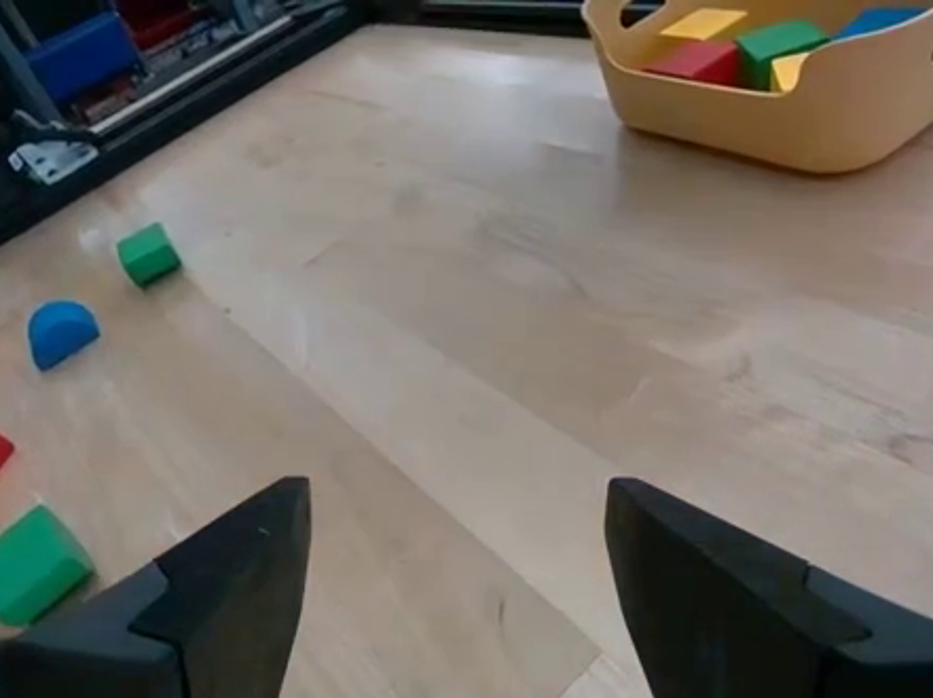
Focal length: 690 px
If the camera image were mistakenly flipped horizontally, would the small green cube near (147,252) appear to the left or right of the gripper?
Right.

If this photo were rotated 180 degrees, would the yellow bin near (889,77) end up left of centre?
Yes.

